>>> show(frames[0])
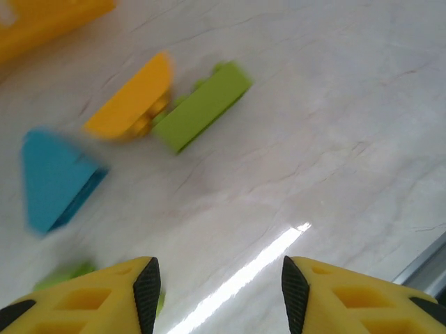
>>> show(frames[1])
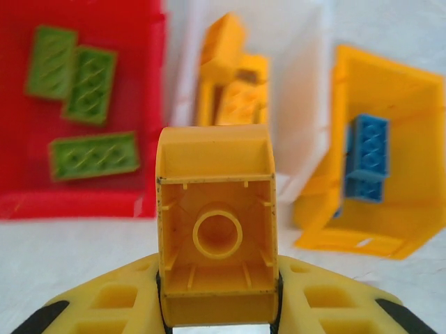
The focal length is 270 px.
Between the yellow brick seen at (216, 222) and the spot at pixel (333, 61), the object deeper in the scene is the spot at pixel (333, 61).
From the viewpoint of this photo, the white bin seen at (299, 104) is 246 mm away.
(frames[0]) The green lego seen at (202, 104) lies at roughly 159 mm from the camera.
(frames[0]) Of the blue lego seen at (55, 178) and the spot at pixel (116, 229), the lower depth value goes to the blue lego seen at (55, 178).
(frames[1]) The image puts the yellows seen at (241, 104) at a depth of 243 mm.
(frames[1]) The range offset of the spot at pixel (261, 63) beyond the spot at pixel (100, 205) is 60 mm.
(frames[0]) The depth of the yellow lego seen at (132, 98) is 154 mm.
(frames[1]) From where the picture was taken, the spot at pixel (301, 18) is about 248 mm away.
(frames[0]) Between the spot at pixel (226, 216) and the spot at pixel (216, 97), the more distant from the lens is the spot at pixel (226, 216).
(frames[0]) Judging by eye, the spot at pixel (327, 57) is 202 mm from the camera.
